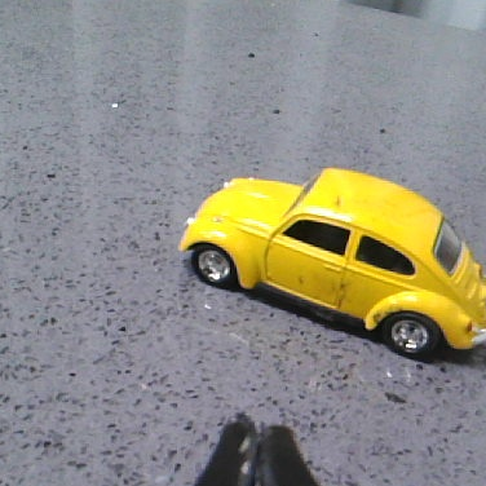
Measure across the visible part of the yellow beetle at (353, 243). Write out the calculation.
Actual size ≈ 4.7 cm
Edge pixels: (330, 310), (377, 178)
Size in the image = √((377 - 330)² + (310 - 178)²) = 140 px
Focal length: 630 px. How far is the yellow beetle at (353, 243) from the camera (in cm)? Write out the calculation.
Distance from the camera = focal length · actual size / size in the image = 630 · 4.7 / 140 = 21.1 cm
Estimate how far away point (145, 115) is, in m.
0.324
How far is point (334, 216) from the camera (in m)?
0.195
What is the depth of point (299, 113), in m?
0.355
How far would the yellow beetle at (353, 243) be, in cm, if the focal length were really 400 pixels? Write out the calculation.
Distance from the camera = focal length · actual size / size in the image = 400 · 4.7 / 140 = 13.4 cm
